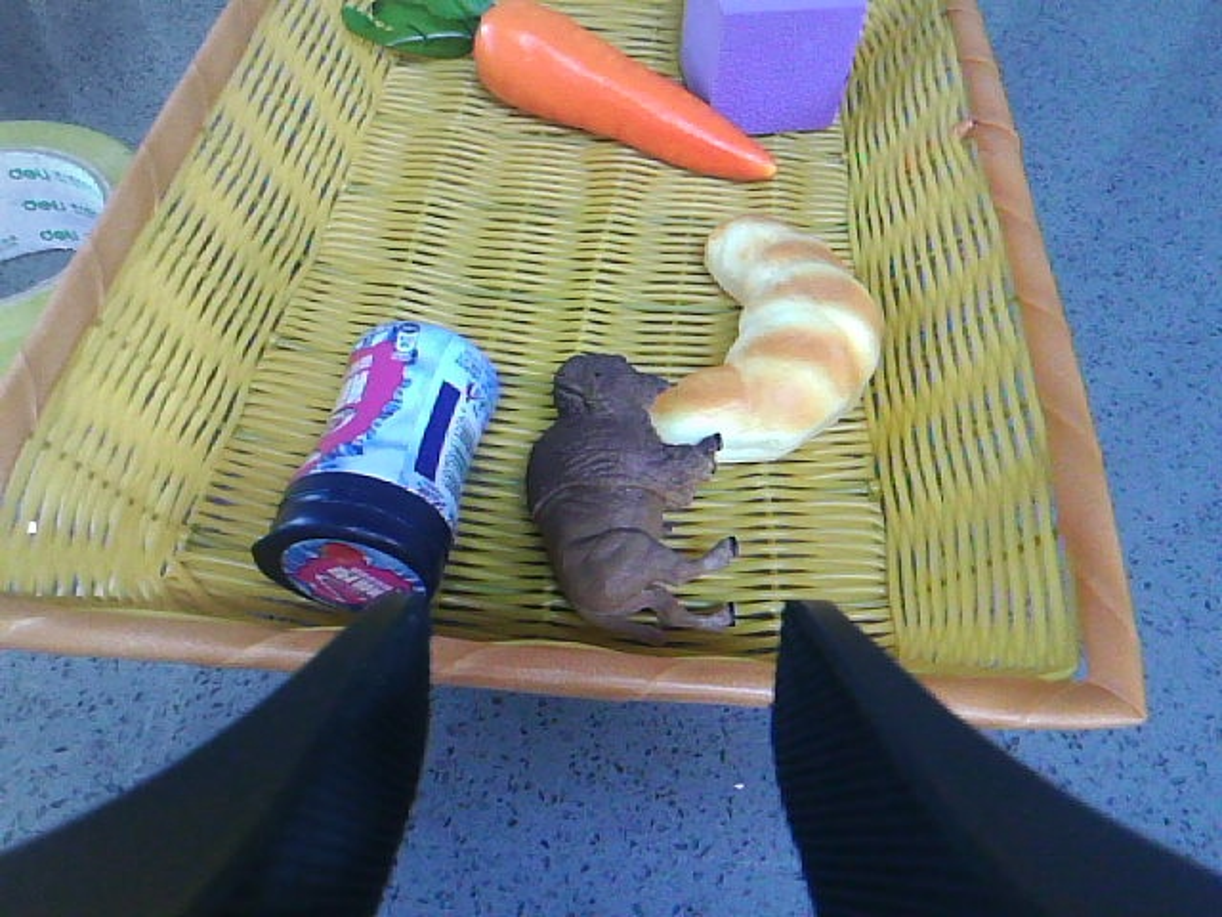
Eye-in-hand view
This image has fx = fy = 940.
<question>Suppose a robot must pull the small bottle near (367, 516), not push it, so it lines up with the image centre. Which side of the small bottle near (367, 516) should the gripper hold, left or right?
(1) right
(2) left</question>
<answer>(1) right</answer>
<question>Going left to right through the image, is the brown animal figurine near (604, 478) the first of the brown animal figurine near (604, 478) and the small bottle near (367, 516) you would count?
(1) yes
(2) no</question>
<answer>(2) no</answer>
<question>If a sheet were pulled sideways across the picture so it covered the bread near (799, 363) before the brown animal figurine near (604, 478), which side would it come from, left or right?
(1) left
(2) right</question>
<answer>(2) right</answer>
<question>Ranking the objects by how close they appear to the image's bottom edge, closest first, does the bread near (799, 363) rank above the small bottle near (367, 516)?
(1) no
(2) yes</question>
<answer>(1) no</answer>
